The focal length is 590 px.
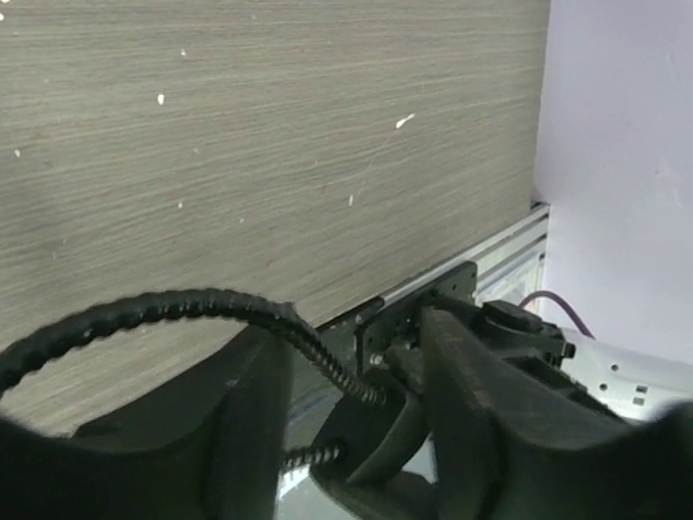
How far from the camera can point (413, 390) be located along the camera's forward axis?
0.567 feet

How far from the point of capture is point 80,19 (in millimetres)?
286

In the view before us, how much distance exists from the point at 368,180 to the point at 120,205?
216 mm

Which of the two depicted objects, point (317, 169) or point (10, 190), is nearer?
point (10, 190)

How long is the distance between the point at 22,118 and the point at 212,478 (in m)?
0.263

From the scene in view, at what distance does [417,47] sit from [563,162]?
35.0 centimetres

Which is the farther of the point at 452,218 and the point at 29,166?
the point at 452,218

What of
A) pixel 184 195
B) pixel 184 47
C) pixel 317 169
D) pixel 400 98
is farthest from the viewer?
pixel 400 98

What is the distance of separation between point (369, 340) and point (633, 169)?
41.4 cm

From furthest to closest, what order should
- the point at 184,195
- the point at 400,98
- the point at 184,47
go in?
the point at 400,98, the point at 184,195, the point at 184,47

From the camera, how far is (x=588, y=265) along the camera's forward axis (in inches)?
30.84

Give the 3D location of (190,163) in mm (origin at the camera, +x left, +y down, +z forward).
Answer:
(92, -57, 353)

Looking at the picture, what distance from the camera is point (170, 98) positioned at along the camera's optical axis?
1.092 feet

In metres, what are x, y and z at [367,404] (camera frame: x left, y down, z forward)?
(-0.006, 0.042, 0.172)

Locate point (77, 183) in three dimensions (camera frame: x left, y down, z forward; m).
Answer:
(0.137, -0.039, 0.305)

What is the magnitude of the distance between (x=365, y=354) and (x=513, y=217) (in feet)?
1.006

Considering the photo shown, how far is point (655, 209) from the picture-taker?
0.704m

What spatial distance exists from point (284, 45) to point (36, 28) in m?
0.155

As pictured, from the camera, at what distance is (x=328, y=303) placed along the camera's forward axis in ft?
1.594

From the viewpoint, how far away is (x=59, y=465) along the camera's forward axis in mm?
42

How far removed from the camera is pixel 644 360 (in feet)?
1.602

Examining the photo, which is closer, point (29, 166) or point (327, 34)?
point (29, 166)

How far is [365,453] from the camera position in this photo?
0.172 m
